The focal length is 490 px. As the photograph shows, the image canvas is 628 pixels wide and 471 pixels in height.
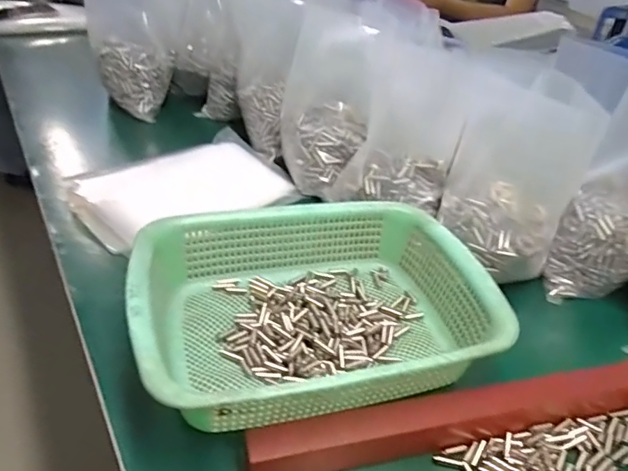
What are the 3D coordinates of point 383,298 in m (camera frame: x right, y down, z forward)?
(0.071, 0.065, 0.492)

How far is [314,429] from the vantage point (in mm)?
343

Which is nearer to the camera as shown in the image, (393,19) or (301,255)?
(301,255)

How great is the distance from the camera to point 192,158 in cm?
68.2

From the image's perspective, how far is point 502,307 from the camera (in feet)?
1.292

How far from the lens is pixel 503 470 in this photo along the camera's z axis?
356 mm

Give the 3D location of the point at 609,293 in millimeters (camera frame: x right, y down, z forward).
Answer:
(335, 66, 539)

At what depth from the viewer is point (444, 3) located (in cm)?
135.5

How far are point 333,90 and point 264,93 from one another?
0.125 meters

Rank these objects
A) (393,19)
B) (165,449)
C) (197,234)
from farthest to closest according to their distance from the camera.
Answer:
(393,19)
(197,234)
(165,449)

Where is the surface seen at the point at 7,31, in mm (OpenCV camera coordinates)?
(-636, -422, 1052)

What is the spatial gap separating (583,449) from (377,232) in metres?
0.274

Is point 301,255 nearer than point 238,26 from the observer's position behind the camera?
Yes

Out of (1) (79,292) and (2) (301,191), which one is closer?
(1) (79,292)

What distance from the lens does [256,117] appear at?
723 mm

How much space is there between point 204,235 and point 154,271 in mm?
63

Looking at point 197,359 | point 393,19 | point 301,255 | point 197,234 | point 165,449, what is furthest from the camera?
point 393,19

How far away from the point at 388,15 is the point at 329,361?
0.471 metres

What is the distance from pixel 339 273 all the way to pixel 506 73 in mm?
264

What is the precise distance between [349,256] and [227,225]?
139mm

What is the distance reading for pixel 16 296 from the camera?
153.6 centimetres

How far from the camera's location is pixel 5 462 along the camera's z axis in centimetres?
144.0

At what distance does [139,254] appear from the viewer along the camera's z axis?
0.409 m
